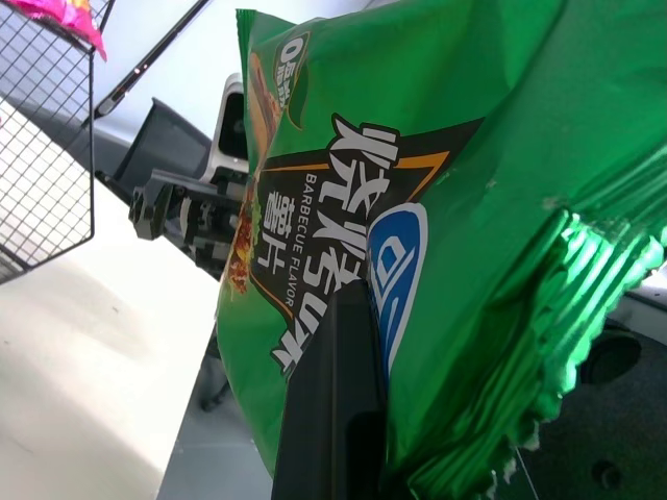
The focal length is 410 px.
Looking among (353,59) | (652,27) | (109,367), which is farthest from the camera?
(109,367)

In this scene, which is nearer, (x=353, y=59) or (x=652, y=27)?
(x=652, y=27)

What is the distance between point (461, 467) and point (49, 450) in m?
0.329

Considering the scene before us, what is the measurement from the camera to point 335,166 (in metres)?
0.111

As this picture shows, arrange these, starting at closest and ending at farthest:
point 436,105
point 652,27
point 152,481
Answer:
point 652,27
point 436,105
point 152,481

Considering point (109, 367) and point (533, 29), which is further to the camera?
point (109, 367)

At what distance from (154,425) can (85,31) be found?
0.346 metres

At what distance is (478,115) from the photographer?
0.072 metres

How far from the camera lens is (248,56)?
0.561 feet

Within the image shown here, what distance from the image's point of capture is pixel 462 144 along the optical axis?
0.241 feet

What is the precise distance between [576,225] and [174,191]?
21.7 cm

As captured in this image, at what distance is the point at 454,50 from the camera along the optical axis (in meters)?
0.076

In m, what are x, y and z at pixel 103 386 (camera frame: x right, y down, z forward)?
(-0.209, 0.122, 0.369)

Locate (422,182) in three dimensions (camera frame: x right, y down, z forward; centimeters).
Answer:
(1.7, -1.4, 8.0)

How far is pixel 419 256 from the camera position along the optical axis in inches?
2.65

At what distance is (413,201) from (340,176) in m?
0.038

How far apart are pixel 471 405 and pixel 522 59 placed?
0.188 ft

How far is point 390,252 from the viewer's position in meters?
0.074

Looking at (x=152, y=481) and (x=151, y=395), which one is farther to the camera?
(x=151, y=395)

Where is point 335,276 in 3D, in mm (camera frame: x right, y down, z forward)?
(0, 6, 111)

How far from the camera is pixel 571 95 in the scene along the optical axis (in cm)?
6.4

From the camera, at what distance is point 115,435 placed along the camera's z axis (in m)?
0.336

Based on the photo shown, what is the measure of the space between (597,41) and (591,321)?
43 mm
